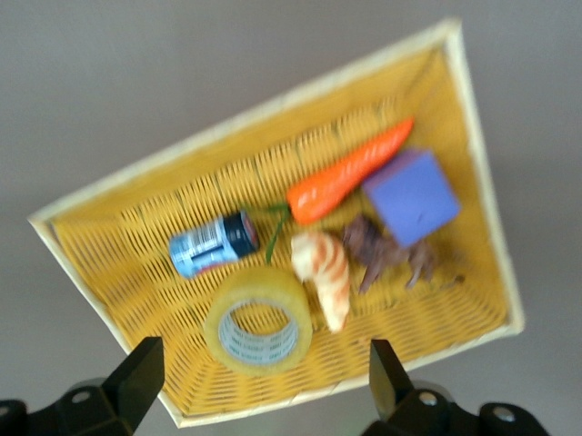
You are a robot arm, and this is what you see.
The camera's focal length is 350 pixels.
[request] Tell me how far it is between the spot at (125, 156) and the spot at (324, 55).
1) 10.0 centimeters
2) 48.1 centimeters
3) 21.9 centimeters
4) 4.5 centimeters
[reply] 3
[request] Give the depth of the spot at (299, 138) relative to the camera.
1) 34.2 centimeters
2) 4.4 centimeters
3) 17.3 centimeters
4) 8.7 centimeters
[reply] 1
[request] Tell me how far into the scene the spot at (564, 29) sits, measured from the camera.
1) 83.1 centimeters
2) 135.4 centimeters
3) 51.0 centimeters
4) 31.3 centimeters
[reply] 4
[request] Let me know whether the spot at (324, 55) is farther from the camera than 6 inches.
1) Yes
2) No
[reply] 1
